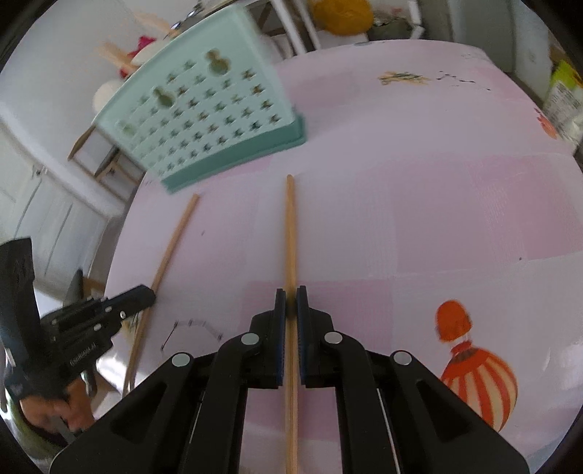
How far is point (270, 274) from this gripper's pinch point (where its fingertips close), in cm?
2.5

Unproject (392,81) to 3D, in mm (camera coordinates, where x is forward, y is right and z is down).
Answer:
(199, 126, -193)

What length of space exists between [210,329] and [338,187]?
0.14 m

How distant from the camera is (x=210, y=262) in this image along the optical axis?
0.557 ft

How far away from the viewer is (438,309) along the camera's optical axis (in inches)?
3.76

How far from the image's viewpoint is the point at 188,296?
0.16m

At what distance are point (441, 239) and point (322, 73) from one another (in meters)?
0.30

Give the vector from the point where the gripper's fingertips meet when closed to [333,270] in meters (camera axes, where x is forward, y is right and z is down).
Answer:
(0.001, 0.025, -0.019)

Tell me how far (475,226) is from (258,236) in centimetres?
15.1

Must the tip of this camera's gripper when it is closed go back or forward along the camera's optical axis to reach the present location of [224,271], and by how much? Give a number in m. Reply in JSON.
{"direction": "forward", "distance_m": 0.031}

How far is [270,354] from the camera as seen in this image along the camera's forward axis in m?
0.07

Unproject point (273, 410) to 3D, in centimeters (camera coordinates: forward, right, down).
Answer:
(10.3, -0.9, 9.8)

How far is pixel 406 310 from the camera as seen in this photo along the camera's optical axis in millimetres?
104

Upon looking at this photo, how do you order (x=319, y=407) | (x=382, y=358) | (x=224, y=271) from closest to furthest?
(x=382, y=358), (x=319, y=407), (x=224, y=271)

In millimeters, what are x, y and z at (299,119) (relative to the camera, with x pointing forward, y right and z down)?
(196, 11, -118)

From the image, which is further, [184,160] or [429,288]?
[184,160]

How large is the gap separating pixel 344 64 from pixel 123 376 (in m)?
0.50

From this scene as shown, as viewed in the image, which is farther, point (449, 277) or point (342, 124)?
point (342, 124)

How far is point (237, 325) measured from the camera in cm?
13.6

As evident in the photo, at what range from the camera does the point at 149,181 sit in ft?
1.00

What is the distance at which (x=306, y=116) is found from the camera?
0.710 ft

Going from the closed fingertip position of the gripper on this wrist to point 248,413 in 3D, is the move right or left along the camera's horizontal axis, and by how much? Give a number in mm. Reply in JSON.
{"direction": "left", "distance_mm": 26}

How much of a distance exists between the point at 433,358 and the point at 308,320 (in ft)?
0.23

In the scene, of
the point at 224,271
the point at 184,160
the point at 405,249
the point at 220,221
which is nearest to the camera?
the point at 405,249

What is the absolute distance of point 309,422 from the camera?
0.09 metres

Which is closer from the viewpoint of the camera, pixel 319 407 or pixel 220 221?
pixel 319 407
